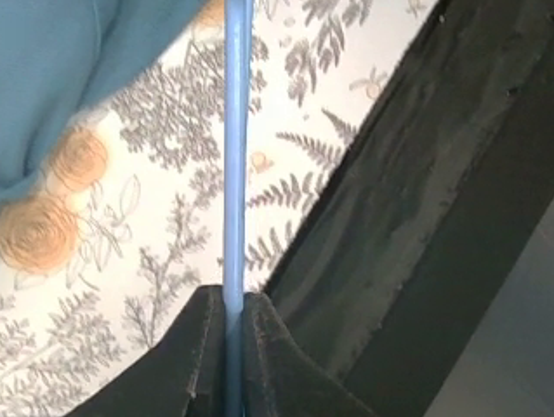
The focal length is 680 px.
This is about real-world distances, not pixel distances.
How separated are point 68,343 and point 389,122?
8.00 inches

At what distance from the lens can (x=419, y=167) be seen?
38.0 centimetres

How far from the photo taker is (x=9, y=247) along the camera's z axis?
0.319 meters

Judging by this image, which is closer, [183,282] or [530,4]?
[183,282]

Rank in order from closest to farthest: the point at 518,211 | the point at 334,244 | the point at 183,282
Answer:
the point at 183,282
the point at 334,244
the point at 518,211

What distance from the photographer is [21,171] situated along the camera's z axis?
0.950 feet

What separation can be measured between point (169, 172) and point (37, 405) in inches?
5.24

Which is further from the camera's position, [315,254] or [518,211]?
[518,211]

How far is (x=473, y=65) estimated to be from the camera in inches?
15.13

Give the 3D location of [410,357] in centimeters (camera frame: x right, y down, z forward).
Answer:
(7.5, 8.4, 38.9)

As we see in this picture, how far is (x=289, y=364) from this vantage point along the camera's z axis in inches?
3.90

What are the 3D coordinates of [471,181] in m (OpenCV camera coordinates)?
(0.109, -0.015, 0.390)

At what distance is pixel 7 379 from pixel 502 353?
0.913 feet

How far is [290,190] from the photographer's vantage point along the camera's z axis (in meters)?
0.358

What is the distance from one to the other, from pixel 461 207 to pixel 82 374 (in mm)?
224

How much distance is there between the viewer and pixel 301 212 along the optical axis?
1.186 feet

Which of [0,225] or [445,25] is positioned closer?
[0,225]

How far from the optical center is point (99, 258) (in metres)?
0.332

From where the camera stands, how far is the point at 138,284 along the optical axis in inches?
13.35

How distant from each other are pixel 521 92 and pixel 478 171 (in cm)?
5.1

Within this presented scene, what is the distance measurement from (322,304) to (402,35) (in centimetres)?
15.0

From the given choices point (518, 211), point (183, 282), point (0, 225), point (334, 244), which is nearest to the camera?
point (0, 225)

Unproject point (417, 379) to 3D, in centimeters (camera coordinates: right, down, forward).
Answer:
(8.0, 9.8, 39.2)
